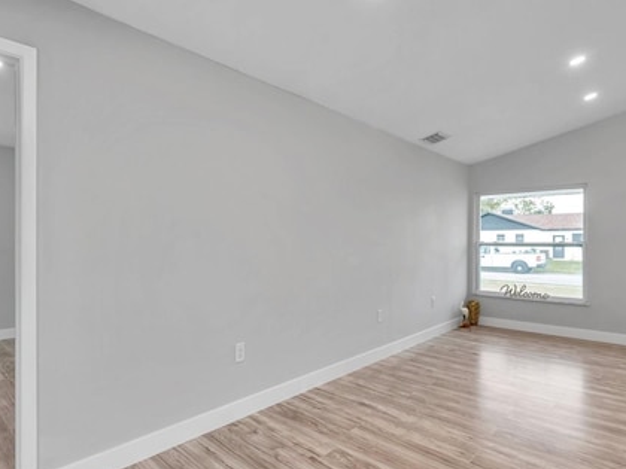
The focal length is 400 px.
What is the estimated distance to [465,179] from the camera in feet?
20.5

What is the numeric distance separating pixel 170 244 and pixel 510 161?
5.32 meters

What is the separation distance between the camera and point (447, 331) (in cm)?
565

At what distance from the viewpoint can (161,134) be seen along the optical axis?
7.24ft

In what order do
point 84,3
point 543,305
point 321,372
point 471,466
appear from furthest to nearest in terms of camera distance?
point 543,305, point 321,372, point 471,466, point 84,3

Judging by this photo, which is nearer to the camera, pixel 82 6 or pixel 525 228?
pixel 82 6

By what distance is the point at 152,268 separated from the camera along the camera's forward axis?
216 cm

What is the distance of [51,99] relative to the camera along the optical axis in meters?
1.74

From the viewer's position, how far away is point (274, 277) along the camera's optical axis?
296cm

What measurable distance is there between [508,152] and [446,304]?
232 cm

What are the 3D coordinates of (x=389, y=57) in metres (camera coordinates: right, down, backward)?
(0.52, -1.26, -2.99)

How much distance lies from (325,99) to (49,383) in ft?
9.17

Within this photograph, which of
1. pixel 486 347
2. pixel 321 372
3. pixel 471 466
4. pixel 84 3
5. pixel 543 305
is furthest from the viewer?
pixel 543 305

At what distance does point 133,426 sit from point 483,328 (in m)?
5.17

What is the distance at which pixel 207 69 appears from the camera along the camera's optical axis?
8.19 feet

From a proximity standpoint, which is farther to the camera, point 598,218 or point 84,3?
point 598,218

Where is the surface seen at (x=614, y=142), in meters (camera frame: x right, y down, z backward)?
(3.57, -1.10, -5.43)

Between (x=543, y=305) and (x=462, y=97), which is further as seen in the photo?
(x=543, y=305)

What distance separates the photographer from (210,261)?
8.15ft

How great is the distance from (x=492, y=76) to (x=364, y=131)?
3.69ft

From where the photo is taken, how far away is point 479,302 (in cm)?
619

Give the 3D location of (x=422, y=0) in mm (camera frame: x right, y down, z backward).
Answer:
(608, -1356, -2473)

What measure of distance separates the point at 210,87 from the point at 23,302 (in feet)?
5.46
